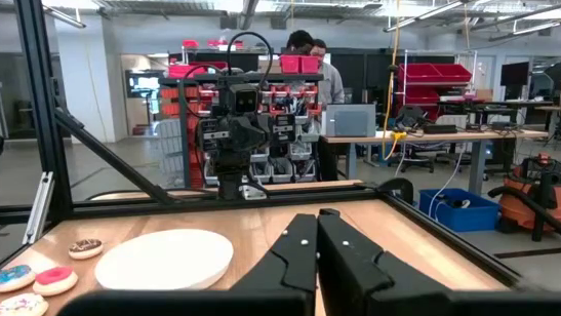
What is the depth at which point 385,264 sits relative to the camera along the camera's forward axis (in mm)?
67

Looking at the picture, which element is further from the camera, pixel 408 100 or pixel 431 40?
pixel 431 40

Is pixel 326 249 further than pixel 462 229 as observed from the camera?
No

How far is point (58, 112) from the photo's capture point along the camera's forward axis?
26.65 inches

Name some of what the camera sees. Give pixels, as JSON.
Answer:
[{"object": "table", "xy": [363, 229]}]

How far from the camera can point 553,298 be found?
3.4 centimetres

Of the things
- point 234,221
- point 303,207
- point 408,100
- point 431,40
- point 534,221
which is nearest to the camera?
point 234,221

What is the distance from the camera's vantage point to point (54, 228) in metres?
0.673

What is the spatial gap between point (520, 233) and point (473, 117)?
3.919ft

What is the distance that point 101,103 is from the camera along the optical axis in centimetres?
492.0

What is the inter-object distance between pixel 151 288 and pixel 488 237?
2.435 metres

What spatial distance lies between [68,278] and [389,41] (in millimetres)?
5430

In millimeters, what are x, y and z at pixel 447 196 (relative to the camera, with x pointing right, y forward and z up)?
(1295, 2534, -299)

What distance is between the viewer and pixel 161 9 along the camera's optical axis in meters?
4.954

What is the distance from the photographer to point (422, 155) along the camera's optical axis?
405.4cm

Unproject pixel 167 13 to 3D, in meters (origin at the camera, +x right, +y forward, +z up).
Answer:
(-1.688, 4.981, 2.156)

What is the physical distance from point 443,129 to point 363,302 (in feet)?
8.867

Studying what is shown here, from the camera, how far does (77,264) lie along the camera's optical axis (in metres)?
0.524
